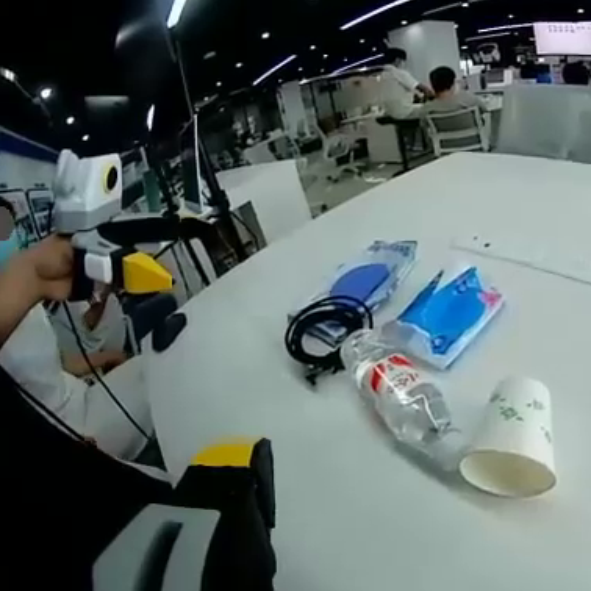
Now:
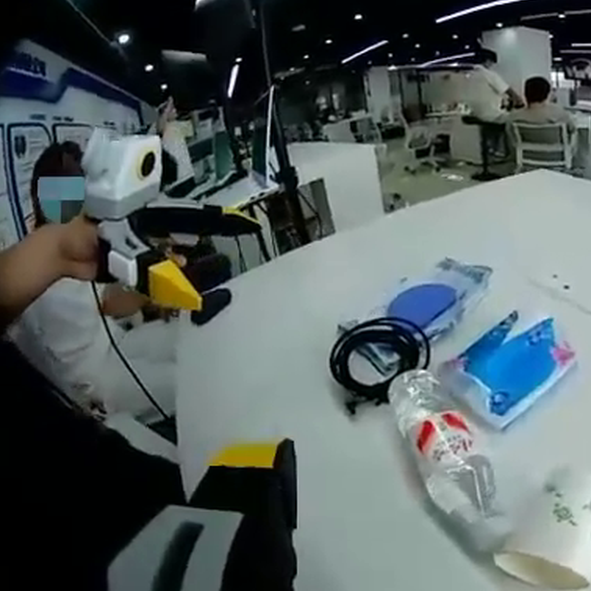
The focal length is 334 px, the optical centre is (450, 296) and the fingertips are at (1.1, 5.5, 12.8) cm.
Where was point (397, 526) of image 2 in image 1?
[364, 468]
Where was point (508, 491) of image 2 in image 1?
[460, 413]
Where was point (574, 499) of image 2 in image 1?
[517, 400]
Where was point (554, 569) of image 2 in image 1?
[511, 464]
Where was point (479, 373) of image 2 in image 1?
[416, 321]
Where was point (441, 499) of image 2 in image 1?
[404, 436]
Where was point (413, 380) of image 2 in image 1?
[359, 339]
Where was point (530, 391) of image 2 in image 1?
[466, 330]
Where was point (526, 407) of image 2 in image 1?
[464, 345]
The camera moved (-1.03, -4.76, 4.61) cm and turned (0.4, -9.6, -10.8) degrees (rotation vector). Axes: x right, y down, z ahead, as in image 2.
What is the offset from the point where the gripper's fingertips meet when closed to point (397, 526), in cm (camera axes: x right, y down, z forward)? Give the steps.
In image 1: (364, 468)
Lens distortion: too large to triangulate
Depth by eye ≈ 23.6 cm
Right of the camera ≈ -4.6 cm
Down from the camera ≈ 19.8 cm
Offset = (right, down, depth) − fingertips = (-4.6, 19.8, 23.6) − (1.1, 5.5, 12.8) = (-5.7, 14.3, 10.8) cm
Is that point where the fingertips would close? no
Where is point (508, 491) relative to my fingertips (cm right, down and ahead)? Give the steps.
In image 1: (460, 413)
Lens distortion: too large to triangulate
Depth by eye ≈ 25.7 cm
Right of the camera ≈ 5.1 cm
Down from the camera ≈ 17.3 cm
Offset = (right, down, depth) − fingertips = (5.1, 17.3, 25.7) − (1.1, 5.5, 12.8) = (4.0, 11.8, 12.9) cm
Is that point where the fingertips would close? no
